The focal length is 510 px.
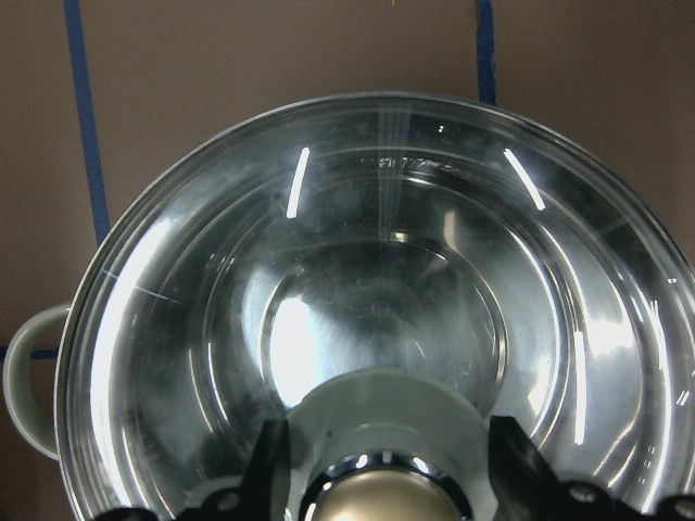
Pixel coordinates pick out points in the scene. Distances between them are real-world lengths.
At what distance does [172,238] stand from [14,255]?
202 millimetres

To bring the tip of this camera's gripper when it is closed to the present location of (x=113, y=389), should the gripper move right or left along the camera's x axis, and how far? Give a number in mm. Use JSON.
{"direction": "left", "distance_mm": 106}

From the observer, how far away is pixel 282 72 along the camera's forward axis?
30.1 centimetres

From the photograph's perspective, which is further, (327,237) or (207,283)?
(327,237)

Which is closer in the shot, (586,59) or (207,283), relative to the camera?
(207,283)

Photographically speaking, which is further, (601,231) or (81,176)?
(81,176)

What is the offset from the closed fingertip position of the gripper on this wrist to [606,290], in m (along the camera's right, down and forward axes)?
(0.089, -0.046, 0.039)

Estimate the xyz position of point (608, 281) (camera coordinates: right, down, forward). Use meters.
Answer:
(0.099, 0.008, 0.193)

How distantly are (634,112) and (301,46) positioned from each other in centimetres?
19.9

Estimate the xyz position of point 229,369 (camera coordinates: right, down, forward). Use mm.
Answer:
(-66, 60, 279)

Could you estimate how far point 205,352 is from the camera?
0.266m

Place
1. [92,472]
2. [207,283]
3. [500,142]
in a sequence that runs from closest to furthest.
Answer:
[500,142], [92,472], [207,283]

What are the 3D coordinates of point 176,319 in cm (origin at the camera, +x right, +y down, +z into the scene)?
(-7.8, 2.6, 22.6)

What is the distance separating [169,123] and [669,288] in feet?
0.903

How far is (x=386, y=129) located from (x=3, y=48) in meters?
0.273

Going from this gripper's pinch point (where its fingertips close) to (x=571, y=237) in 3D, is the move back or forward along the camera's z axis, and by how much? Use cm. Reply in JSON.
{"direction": "forward", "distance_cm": 3.4}

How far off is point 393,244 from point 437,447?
0.142m

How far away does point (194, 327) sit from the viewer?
245 mm

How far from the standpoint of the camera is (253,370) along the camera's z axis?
28.6 cm

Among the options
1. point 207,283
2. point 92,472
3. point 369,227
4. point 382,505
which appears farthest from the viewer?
point 369,227

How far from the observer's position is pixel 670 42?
0.940ft

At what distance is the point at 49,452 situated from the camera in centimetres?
21.0

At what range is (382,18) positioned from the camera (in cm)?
29.4

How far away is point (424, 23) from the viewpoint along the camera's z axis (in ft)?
0.962

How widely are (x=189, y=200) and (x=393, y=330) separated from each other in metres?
0.136

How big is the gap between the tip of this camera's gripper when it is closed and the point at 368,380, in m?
0.020

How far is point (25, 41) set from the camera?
0.308 m
